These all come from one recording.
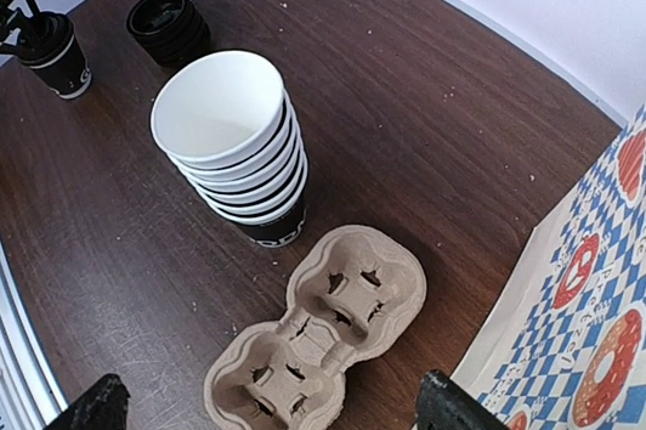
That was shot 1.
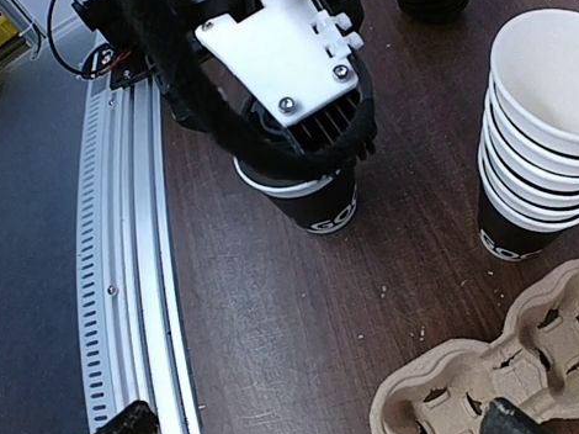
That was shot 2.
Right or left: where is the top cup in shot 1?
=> left
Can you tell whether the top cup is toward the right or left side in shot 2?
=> right
